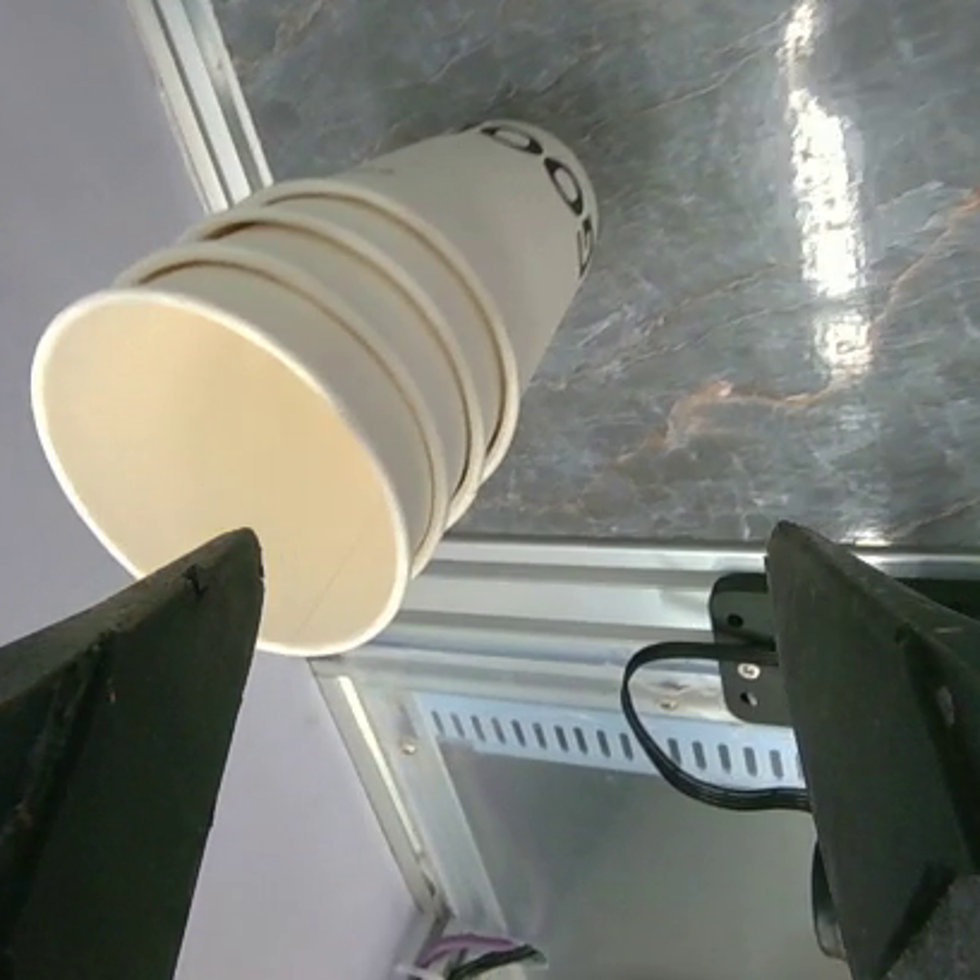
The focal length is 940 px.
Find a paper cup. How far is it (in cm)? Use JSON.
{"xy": [204, 401], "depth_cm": 21.7}
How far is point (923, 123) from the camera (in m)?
0.258
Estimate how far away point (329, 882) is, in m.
0.495
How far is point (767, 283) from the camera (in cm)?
29.8
